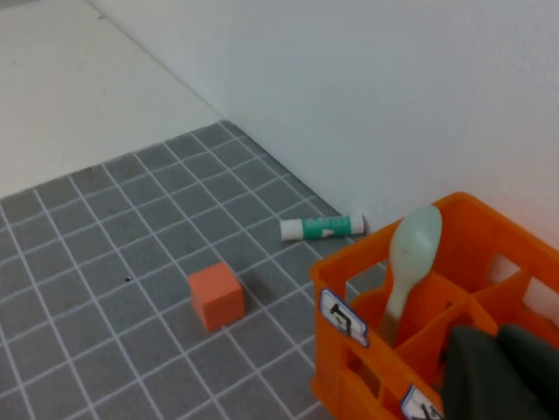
Question: Camera-to-spot at pixel (175, 306) range?
Answer: The depth is 18.7 inches.

Question: Determine whether the spot at pixel (473, 402) is positioned farther from the camera than the spot at pixel (231, 311). (yes/no)
Answer: No.

Question: What's the additional depth of the spot at pixel (136, 18) compared with the spot at pixel (451, 293)?
Answer: The spot at pixel (136, 18) sits 19.3 inches further back.

Question: How far away from the viewer does the spot at pixel (369, 357) sit?
Answer: Depth: 11.9 inches.

Question: camera to the spot at pixel (331, 86) distance pls
Answer: I'd estimate 19.3 inches.

